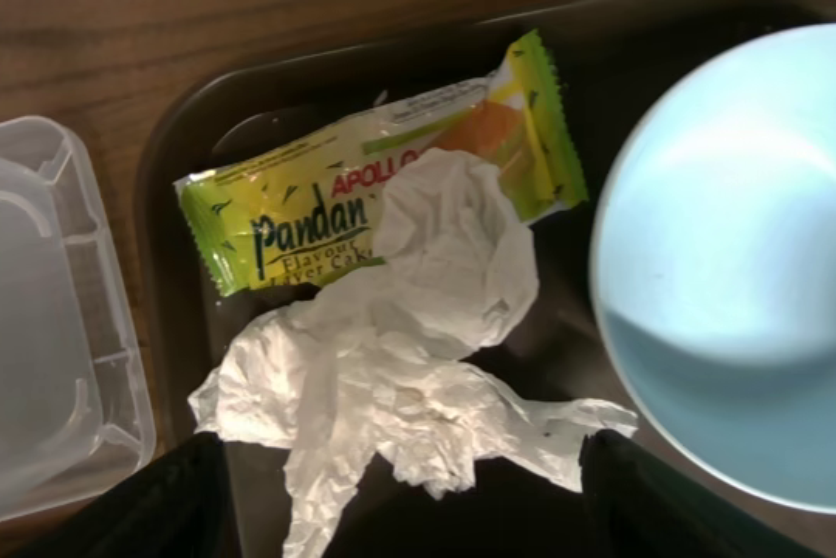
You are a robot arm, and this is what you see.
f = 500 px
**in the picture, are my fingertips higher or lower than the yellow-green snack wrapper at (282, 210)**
lower

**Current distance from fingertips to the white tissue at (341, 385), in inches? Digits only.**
2.1

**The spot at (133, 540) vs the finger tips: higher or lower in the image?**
lower

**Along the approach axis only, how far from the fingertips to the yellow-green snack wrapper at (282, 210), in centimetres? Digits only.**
9.2

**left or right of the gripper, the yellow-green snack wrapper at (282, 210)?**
left

